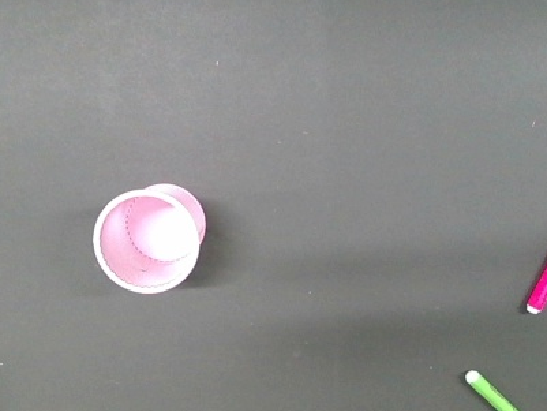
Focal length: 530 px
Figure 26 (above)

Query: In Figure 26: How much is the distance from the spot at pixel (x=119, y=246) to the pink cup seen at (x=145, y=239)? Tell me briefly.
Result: Around 1.7 inches, point to point.
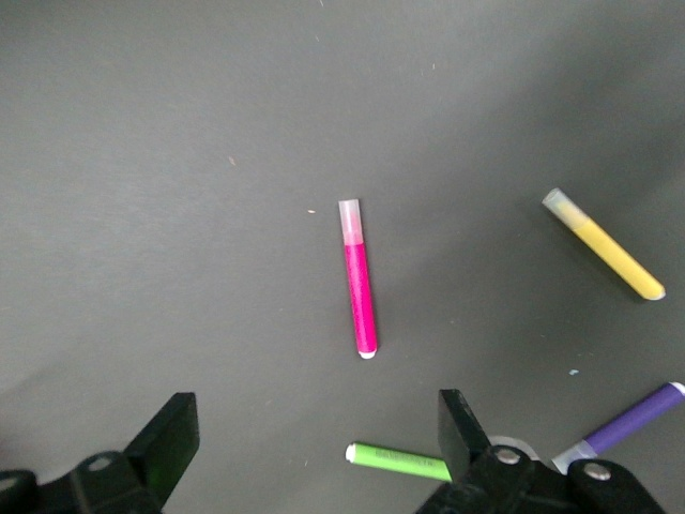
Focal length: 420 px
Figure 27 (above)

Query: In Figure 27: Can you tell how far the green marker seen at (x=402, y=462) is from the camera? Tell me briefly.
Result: The depth is 14.5 inches.
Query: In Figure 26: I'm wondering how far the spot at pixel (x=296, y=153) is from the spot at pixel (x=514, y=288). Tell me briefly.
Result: 10.7 inches or so.
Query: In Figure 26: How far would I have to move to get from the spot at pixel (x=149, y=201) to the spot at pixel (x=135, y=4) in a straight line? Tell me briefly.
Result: It's about 7.4 inches.
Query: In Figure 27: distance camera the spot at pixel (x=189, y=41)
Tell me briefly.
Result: The camera is 12.4 inches from the spot at pixel (x=189, y=41).
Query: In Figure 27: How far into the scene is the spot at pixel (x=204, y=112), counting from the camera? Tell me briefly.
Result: Maybe 12.7 inches.
